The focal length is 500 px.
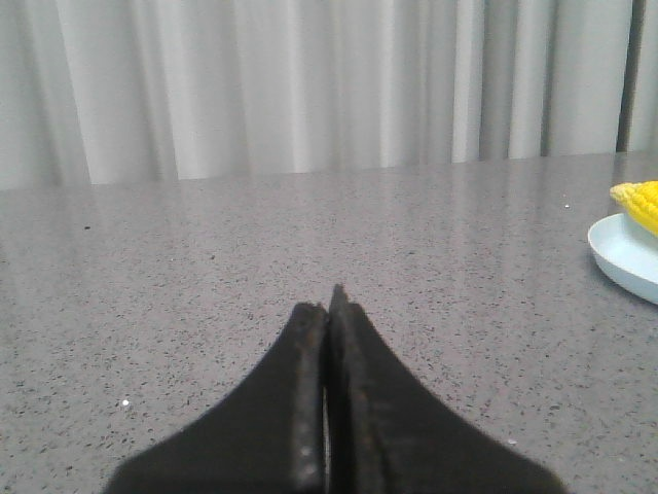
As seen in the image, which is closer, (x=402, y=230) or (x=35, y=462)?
(x=35, y=462)

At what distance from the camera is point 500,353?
28.8 centimetres

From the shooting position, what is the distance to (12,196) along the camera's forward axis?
2.345ft

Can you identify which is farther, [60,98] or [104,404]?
[60,98]

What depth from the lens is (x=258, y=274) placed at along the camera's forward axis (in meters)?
0.411

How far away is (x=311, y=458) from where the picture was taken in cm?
6.1

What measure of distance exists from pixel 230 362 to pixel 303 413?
0.768 feet

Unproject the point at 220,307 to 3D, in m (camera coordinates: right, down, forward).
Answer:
(-0.078, 0.059, 0.359)

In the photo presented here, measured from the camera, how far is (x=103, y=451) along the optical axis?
9.22 inches

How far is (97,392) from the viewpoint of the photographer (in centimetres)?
27.5

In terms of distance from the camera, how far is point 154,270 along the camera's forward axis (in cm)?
43.0

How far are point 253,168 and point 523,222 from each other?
416 mm

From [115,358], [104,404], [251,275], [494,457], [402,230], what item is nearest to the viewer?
[494,457]

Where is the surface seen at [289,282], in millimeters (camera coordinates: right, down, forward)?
(-31, 45, 390)

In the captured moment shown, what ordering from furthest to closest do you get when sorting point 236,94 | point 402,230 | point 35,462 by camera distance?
point 236,94, point 402,230, point 35,462

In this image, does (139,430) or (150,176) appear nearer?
(139,430)

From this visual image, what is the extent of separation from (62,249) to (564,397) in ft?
1.483

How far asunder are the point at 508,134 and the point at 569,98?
9.7 centimetres

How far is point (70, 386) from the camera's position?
11.12 inches

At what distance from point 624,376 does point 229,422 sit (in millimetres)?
260

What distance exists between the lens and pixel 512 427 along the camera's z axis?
9.19 inches

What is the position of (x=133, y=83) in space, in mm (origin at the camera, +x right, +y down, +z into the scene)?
(-280, -200, 723)

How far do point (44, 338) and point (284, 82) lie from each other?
483mm
